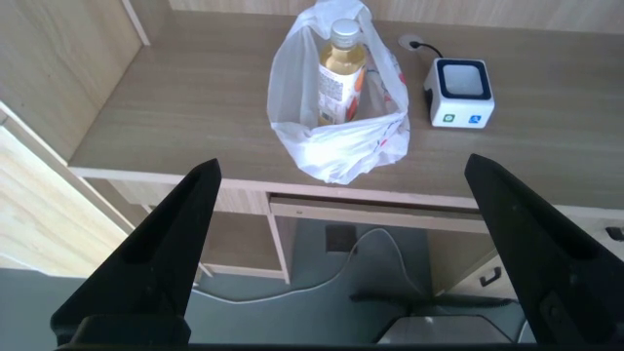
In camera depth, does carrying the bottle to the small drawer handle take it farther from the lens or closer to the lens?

Farther

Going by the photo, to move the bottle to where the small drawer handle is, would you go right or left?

Right

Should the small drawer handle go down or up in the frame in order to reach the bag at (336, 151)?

Up

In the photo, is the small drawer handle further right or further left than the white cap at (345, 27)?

Right

